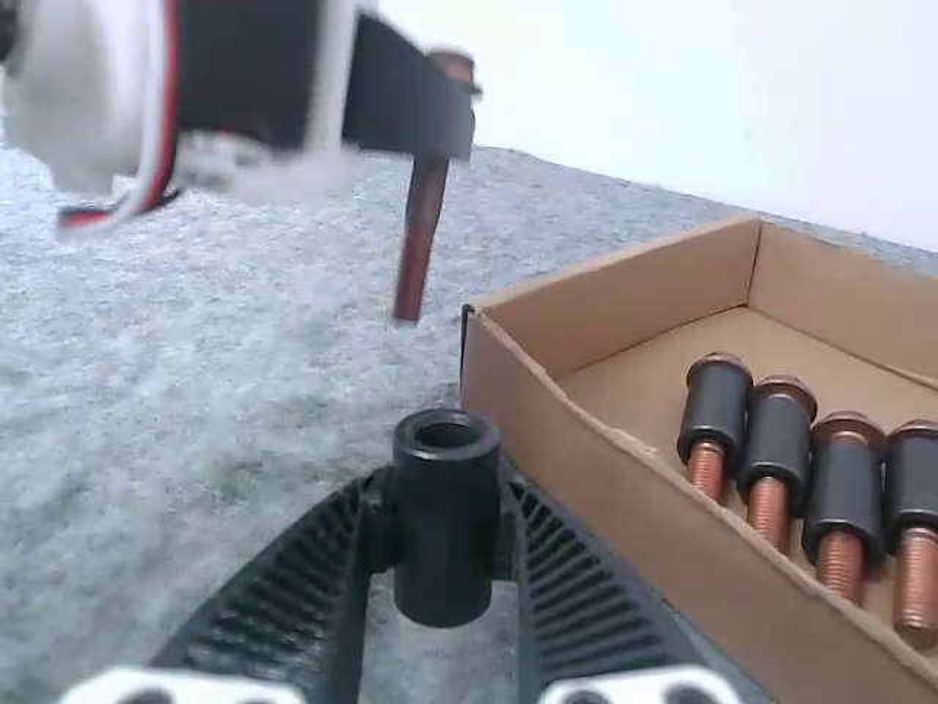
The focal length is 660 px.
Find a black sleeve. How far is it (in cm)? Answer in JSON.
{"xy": [441, 514], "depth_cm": 10.7}
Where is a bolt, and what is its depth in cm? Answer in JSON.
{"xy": [427, 204], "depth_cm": 17.5}
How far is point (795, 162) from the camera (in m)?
0.390
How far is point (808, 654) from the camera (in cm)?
12.8
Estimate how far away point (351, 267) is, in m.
0.313
